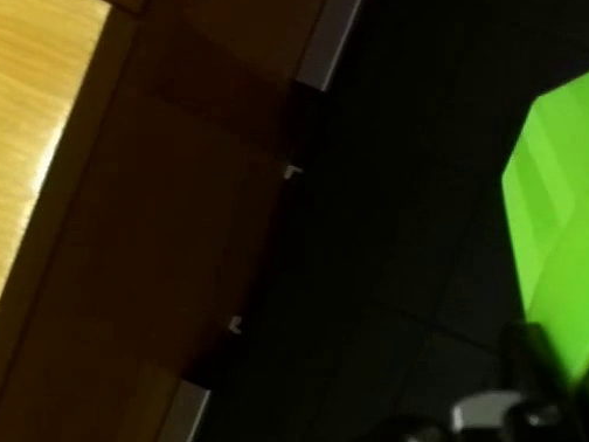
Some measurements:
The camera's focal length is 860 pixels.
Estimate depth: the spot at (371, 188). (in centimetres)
56.2 centimetres.
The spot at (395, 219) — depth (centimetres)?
Around 55.5 centimetres.
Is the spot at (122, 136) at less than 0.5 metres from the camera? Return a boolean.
True
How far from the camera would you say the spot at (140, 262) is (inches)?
Close to 15.7 inches.
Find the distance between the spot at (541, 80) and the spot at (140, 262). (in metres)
Around 0.279 metres.
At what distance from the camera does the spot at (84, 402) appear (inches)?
About 15.7 inches from the camera.
